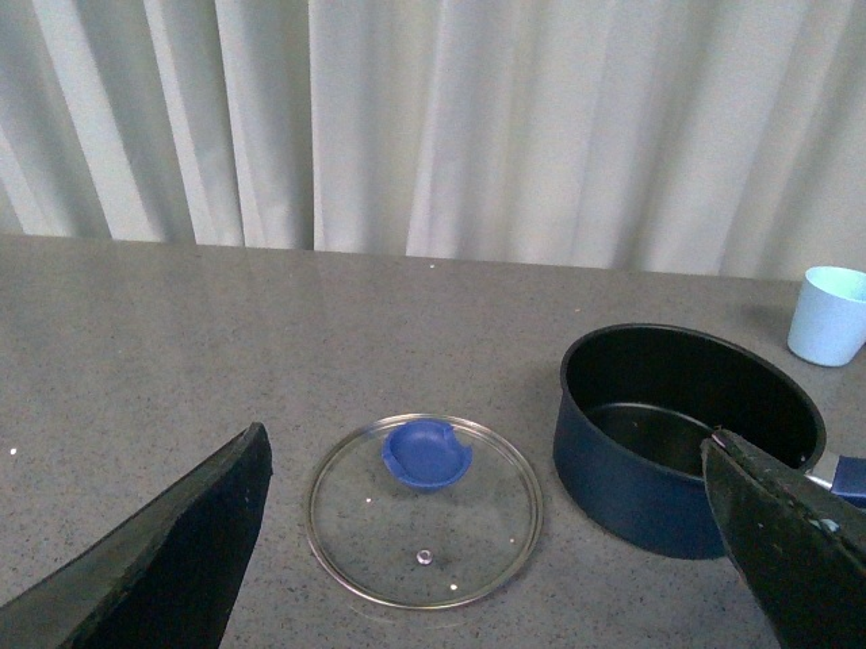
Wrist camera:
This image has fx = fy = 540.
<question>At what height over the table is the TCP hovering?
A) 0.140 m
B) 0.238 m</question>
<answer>B) 0.238 m</answer>
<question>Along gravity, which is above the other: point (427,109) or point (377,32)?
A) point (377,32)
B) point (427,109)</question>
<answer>A) point (377,32)</answer>
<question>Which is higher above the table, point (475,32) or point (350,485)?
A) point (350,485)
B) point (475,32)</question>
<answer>B) point (475,32)</answer>
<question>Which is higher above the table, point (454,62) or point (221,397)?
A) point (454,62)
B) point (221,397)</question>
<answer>A) point (454,62)</answer>
